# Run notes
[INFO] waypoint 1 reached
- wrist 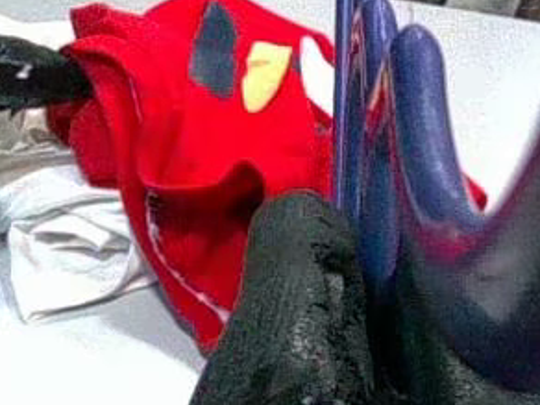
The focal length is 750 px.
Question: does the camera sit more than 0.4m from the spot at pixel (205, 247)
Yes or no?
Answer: no

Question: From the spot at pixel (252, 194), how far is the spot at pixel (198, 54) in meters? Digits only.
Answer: 0.11

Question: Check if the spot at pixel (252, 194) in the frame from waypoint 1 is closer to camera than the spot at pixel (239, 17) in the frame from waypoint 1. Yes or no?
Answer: yes

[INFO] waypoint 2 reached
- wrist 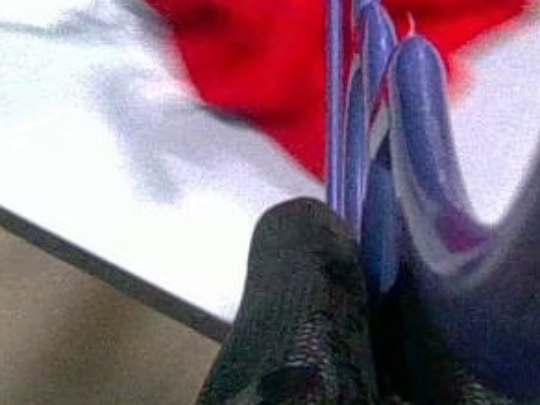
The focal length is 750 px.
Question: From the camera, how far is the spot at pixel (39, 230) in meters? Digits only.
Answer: 0.27

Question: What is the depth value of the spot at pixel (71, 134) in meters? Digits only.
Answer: 0.29

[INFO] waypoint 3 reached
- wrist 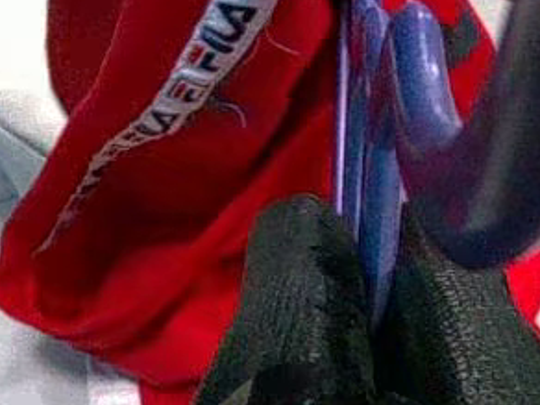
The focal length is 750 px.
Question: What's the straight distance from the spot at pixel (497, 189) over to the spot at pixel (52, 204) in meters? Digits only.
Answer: 0.17

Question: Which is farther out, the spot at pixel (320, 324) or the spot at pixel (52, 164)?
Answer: spot at pixel (52, 164)

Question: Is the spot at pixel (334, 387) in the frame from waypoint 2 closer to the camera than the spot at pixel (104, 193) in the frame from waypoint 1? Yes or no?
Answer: yes

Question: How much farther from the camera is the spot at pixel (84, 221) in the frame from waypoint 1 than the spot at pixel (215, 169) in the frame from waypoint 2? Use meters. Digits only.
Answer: 0.09

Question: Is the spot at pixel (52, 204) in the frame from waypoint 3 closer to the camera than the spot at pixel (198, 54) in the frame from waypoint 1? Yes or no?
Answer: yes

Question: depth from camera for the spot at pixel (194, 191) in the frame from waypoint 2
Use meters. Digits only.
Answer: 0.26

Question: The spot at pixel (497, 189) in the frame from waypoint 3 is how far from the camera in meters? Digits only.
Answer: 0.06

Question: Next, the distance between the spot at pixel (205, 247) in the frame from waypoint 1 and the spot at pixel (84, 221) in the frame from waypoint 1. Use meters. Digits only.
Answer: 0.08

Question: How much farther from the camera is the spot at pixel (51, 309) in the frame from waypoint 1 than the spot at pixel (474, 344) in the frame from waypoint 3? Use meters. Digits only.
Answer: 0.26

